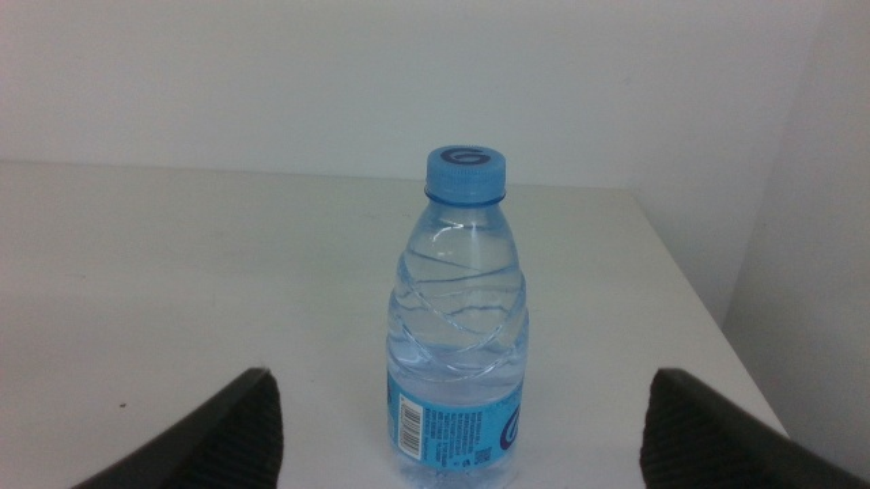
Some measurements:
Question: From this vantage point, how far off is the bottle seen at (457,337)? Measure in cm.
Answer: Somewhere near 24.6 cm.

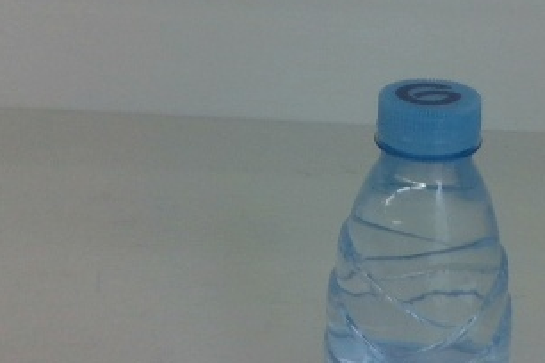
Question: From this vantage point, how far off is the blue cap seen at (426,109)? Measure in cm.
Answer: Somewhere near 23.0 cm.

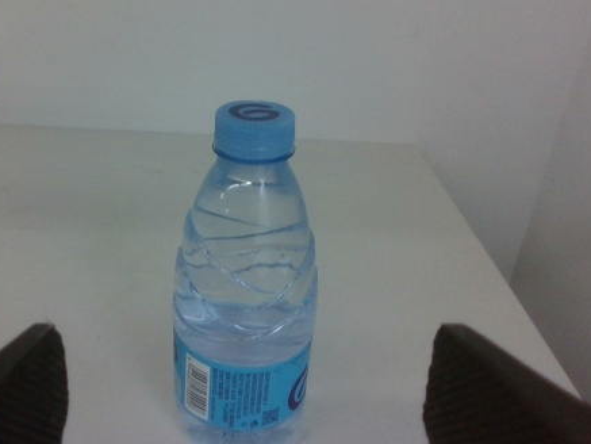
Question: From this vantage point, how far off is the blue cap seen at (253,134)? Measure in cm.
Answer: Somewhere near 22.4 cm.

